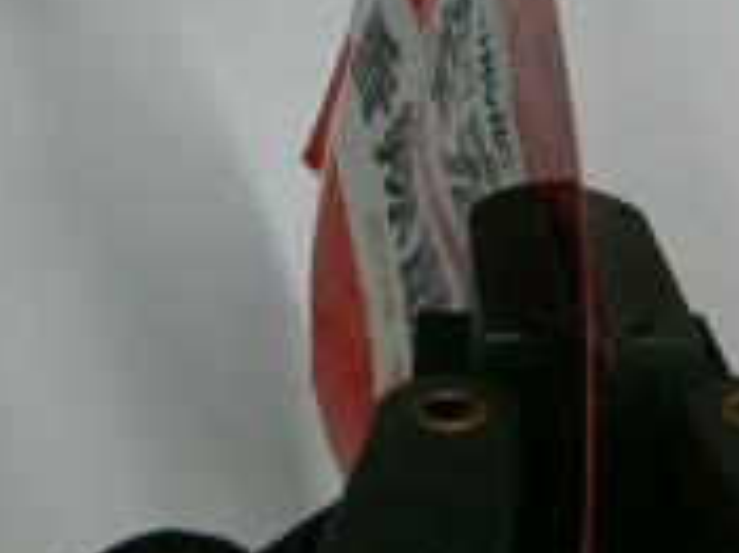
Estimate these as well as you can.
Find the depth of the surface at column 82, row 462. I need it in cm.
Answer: 32.2 cm
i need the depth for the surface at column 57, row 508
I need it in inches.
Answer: 12.5 in
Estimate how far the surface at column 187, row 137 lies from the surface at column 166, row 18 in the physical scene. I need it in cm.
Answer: 5.2 cm
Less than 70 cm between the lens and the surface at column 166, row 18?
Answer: Yes
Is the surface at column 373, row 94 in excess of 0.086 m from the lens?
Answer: Yes
